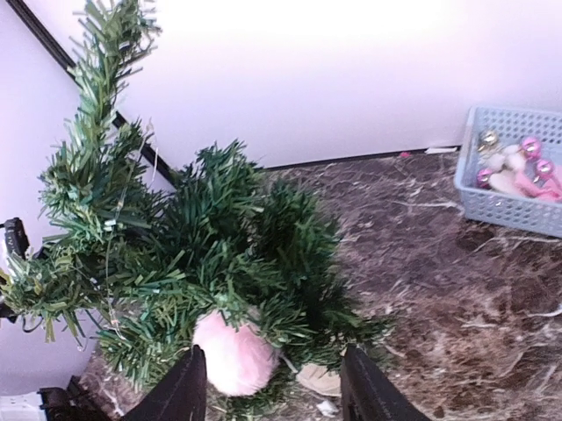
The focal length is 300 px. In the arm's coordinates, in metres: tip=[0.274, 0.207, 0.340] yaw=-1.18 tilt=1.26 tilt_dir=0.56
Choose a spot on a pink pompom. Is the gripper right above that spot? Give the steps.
Pink pompom: at (241, 359)
Spot straight below the gripper: (393, 412)
Offset right in the image ~ -0.043 m
Offset up in the image ~ 0.019 m
Image right, in the arm's axes = (cos(yaw), sin(yaw)) = (cos(-1.18), sin(-1.18)) = (0.381, -0.925)
Image up, in the arm's axes = (-sin(yaw), cos(yaw)) = (0.925, 0.381)
Move = offset right * image right + offset up * image up = -0.043 * (0.381, -0.925) + 0.019 * (0.925, 0.381) = (0.001, 0.047) m
Goal = tip + move = (0.274, 0.207) + (0.001, 0.047) = (0.275, 0.254) m
Length of the move = sqrt(0.001**2 + 0.047**2) = 0.047 m
Lined up (within 0.02 m)? 0.047 >= 0.02, so no
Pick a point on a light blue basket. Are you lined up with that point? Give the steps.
Light blue basket: at (490, 206)
Spot straight below the gripper: (393, 412)
Offset right in the image ~ 0.211 m
Offset up in the image ~ 0.230 m
Image right, in the arm's axes = (cos(yaw), sin(yaw)) = (cos(-1.18), sin(-1.18)) = (0.381, -0.925)
Image up, in the arm's axes = (-sin(yaw), cos(yaw)) = (0.925, 0.381)
Move = offset right * image right + offset up * image up = 0.211 * (0.381, -0.925) + 0.230 * (0.925, 0.381) = (0.293, -0.108) m
Goal = tip + move = (0.274, 0.207) + (0.293, -0.108) = (0.567, 0.099) m
Length of the move = sqrt(0.293**2 + (-0.108)**2) = 0.312 m
Lined up (within 0.02 m)? 0.312 >= 0.02, so no
